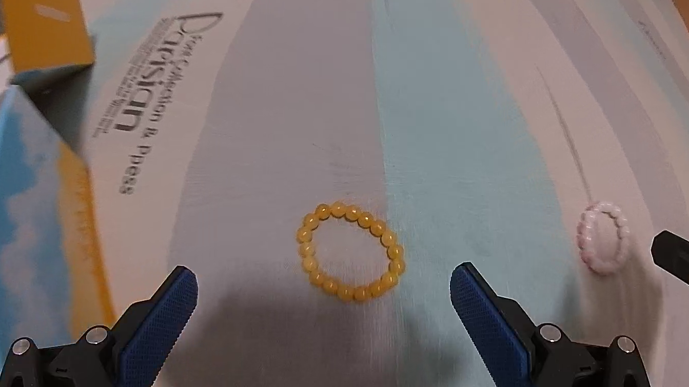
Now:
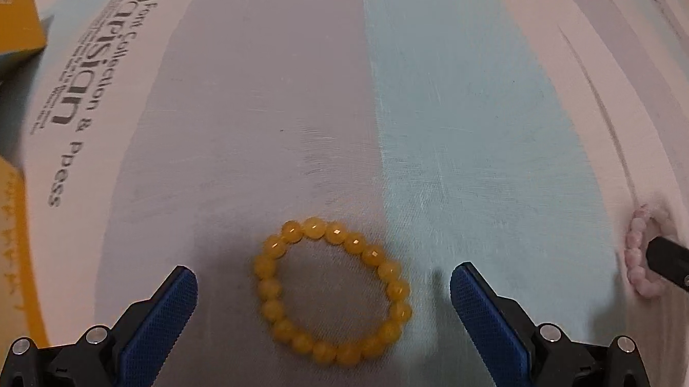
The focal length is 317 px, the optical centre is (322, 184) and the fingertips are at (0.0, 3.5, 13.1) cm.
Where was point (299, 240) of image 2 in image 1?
[328, 217]
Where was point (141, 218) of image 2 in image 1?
[209, 203]
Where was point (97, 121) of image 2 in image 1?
[162, 131]
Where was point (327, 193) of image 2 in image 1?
[346, 186]
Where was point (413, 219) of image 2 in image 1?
[406, 205]
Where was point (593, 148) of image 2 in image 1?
[552, 158]
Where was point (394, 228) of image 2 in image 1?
[392, 210]
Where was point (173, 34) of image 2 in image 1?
[221, 65]
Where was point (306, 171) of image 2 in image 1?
[332, 172]
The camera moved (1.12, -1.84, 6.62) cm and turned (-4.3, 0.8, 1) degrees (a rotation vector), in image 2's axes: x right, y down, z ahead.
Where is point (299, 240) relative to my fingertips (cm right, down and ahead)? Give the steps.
In image 1: (328, 217)
Lens distortion: small
With the camera's turn undone = (328, 217) rotated by (4.3, -0.8, -1) degrees = (324, 193)
Shift in y = 193 - 240 = -47 px
Pixels from centre = 193 - 184 = 9 px
Depth = (focal length * move down - pixels from centre * move ahead) / shift = (317 * (-1.84) - 9 * 6.62) / (-47) = (-583.28 - 59.58) / (-47) = -642.86 / (-47) = 13.7 cm
Right of the camera = (x - centre x) * depth / focal length = (299 - 322) * 13.7 / 317 = -1.0 cm
Down from the camera = (y - centre y) * depth / focal length = (240 - 184) * 13.7 / 317 = 2.4 cm
Offset = (right, down, depth) - fingertips = (-1.0, 2.4, 13.7) - (0.0, 3.5, 13.1) = (-1.0, -1.1, 0.6) cm
Would closing now pinch that exact spot? maybe
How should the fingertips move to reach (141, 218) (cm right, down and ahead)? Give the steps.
In image 1: (209, 203)
Lens distortion: too large to triangulate
Estimated depth ~ 14.3 cm
Right of the camera ~ -9.3 cm
Down from the camera ~ 1.8 cm
Offset = (right, down, depth) - fingertips = (-9.3, 1.8, 14.3) - (0.0, 3.5, 13.1) = (-9.3, -1.7, 1.2) cm
Would closing now pinch that exact spot? no
